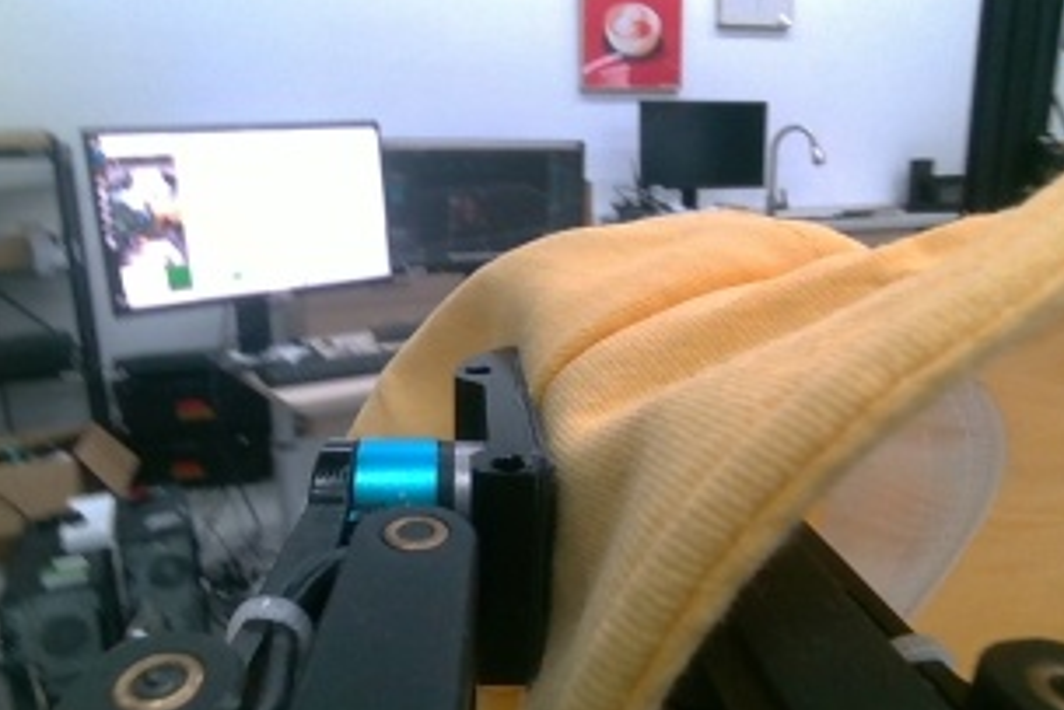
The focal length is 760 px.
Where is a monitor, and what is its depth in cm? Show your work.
Location: (698, 134)
Edges: (701, 187), (704, 103)
Span in pixels = √((704 − 701)² + (187 − 103)²) = 84 px
Real span ≈ 35.3 cm
Distance from the camera = focal length × real span / span in pixels = 760 × 35.3 / 84 = 319.4 cm
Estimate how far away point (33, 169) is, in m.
2.683
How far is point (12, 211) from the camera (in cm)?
267.9
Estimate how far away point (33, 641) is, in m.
1.285
